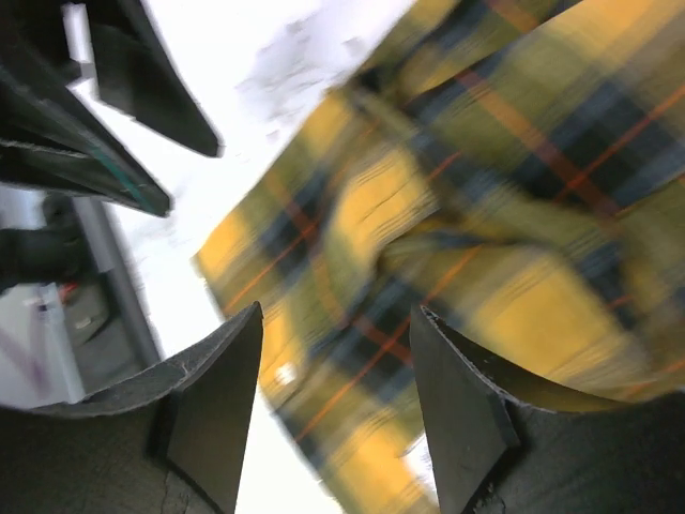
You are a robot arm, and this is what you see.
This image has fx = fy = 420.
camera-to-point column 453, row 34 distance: 236mm
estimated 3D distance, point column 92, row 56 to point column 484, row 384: 241mm
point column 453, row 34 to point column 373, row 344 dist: 183mm
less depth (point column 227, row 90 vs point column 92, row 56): point column 92, row 56
